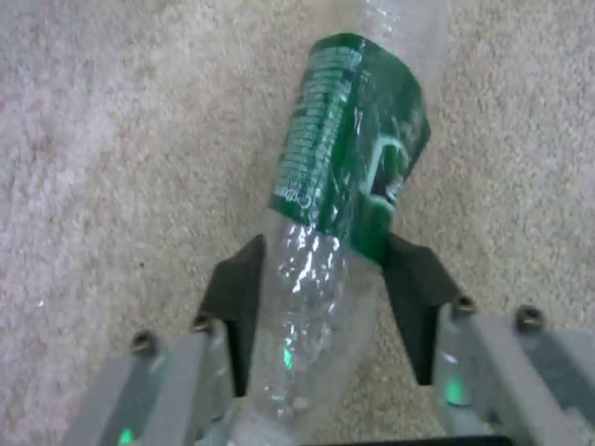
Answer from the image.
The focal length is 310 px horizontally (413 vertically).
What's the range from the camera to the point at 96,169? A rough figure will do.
Maybe 17 cm.
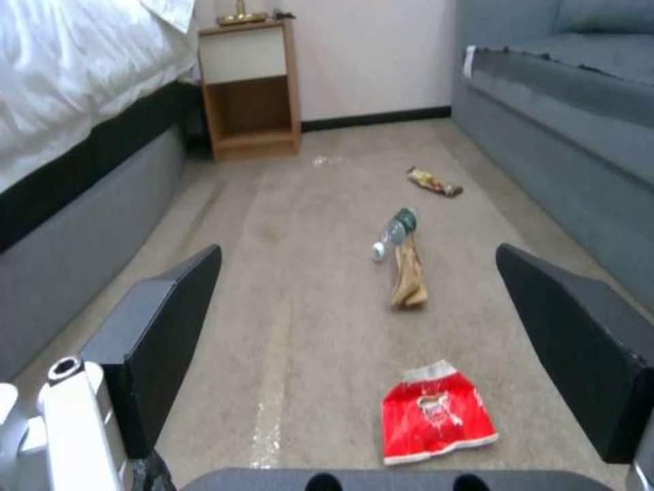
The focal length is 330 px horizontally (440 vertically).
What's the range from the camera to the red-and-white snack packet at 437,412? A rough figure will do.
Maybe 48 cm.
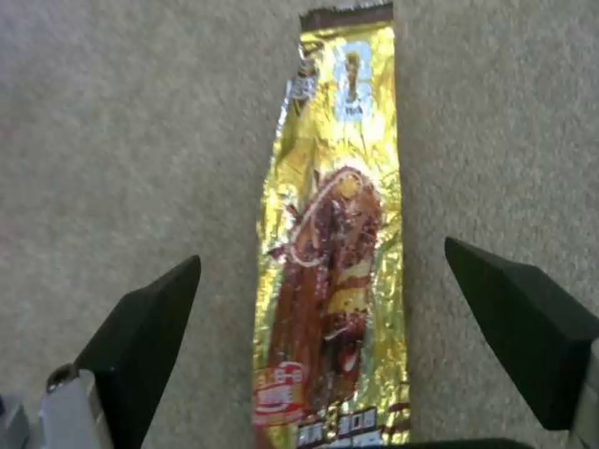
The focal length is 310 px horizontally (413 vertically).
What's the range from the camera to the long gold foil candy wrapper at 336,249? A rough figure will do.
Maybe 15 cm.
